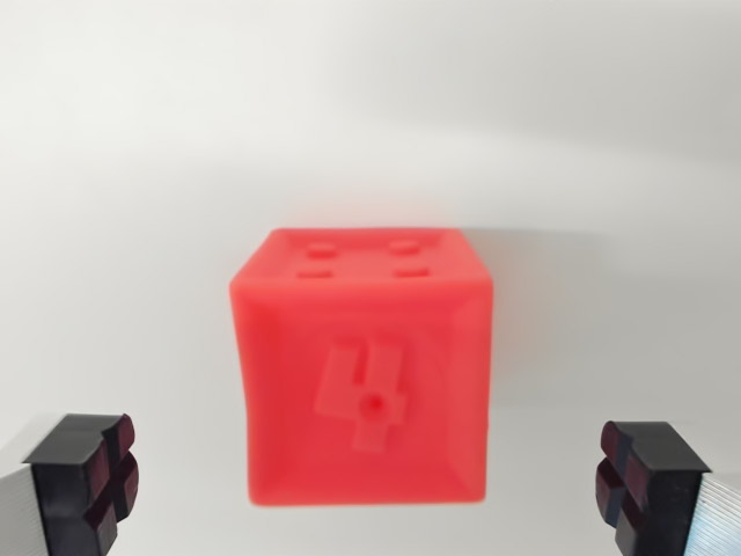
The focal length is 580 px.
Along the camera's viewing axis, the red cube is 12.5 centimeters out.
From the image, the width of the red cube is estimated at 5.4 centimeters.
